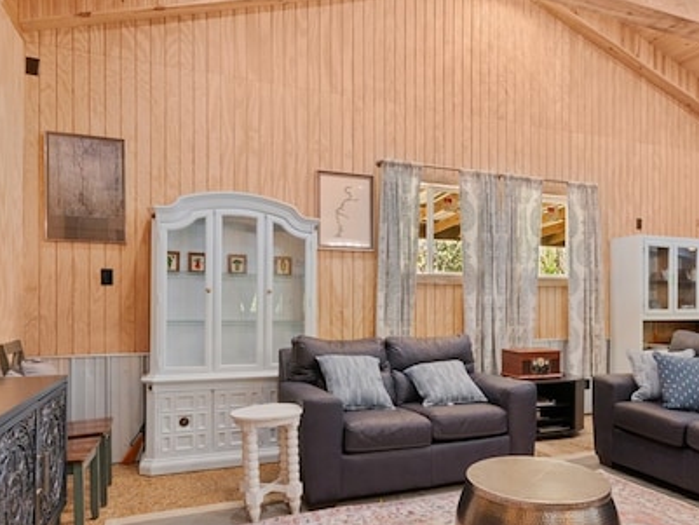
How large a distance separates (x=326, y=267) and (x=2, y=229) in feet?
7.12

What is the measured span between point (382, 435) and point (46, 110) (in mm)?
3183

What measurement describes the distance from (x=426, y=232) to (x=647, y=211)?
2.58 metres

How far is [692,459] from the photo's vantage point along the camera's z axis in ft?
9.87

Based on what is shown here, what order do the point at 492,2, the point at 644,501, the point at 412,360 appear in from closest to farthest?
the point at 644,501
the point at 412,360
the point at 492,2

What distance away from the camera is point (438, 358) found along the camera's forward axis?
3.99 meters

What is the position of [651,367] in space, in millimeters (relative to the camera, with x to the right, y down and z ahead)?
(2068, 714, 3621)

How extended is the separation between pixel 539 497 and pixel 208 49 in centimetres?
392

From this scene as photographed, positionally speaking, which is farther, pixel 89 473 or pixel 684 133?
pixel 684 133

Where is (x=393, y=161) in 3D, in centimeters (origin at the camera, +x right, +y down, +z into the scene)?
(38, -84, 479)

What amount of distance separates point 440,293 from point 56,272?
2.96 meters

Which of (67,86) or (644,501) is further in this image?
(67,86)

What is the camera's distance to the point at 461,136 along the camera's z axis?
16.7 feet

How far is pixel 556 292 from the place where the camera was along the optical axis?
17.5 ft

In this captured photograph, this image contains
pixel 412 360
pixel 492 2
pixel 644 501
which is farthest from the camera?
pixel 492 2

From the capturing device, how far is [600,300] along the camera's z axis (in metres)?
5.32

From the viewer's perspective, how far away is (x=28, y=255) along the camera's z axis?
13.3ft

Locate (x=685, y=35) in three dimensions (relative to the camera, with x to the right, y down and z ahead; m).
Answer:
(2.10, -1.41, 3.42)

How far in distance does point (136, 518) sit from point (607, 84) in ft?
18.3

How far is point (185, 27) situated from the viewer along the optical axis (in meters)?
4.45

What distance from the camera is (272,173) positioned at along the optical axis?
15.0 ft

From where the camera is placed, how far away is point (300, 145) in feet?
15.2
